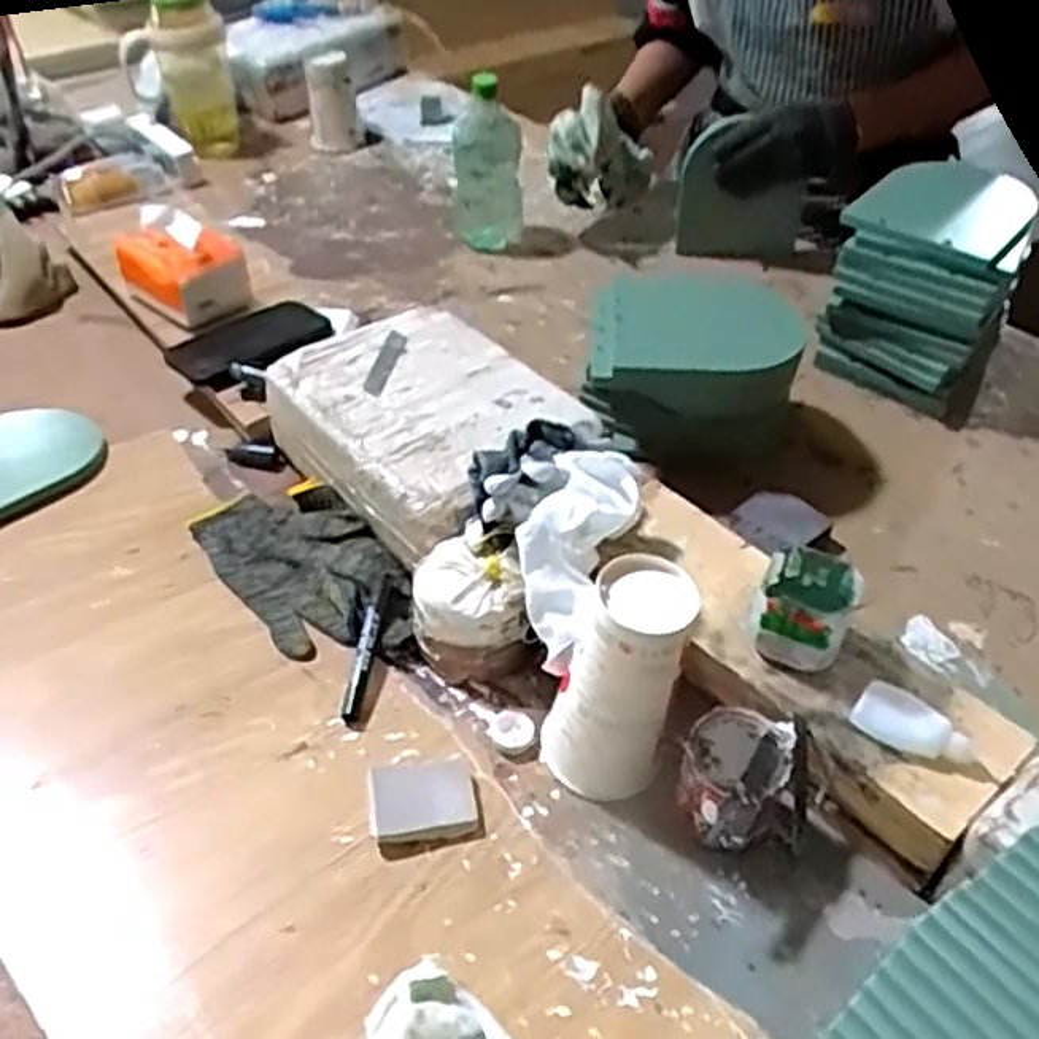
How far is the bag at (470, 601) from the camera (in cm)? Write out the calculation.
Edge pixels: (474, 517), (474, 682)
Actual size ≈ 12.2 cm
Size in the image = 682 − 517 = 165 px
Focal length ≈ 940 px
Distance from the camera = focal length × actual size ÷ size in the image = 940 × 12.2 ÷ 165 = 69.5 cm
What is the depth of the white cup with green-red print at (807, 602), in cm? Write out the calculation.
Edge pixels: (827, 552), (781, 666)
Actual size ≈ 8.4 cm
Size in the image = √((827 − 781)² + (666 − 552)²) = 123 px
Distance from the camera = focal length × actual size ÷ size in the image = 940 × 8.4 ÷ 123 = 64.2 cm
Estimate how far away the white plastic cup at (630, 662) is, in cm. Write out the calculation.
Edge pixels: (657, 555), (584, 798)
Actual size ≈ 16.6 cm
Size in the image = √((657 − 584)² + (798 − 555)²) = 254 px
Distance from the camera = focal length × actual size ÷ size in the image = 940 × 16.6 ÷ 254 = 61.4 cm
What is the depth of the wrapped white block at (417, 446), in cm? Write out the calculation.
Edge pixels: (264, 374), (592, 419)
Actual size ≈ 29.8 cm
Size in the image = √((592 − 264)² + (419 − 374)²) = 331 px
Distance from the camera = focal length × actual size ÷ size in the image = 940 × 29.8 ÷ 331 = 84.6 cm
